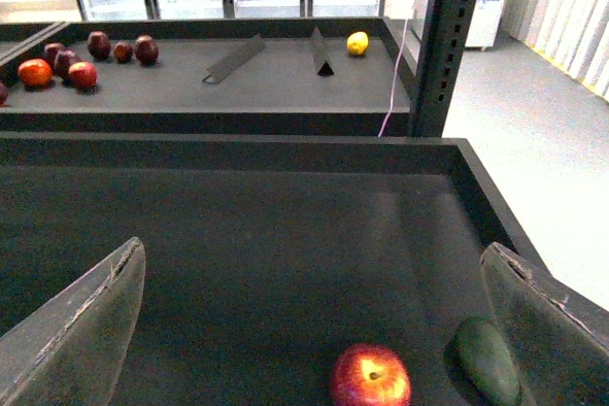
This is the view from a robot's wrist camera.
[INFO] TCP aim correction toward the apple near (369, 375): right 3.3 inches; down 12.8 inches
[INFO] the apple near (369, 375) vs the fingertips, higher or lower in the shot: lower
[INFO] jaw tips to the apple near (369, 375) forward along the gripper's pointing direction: 6.9 inches
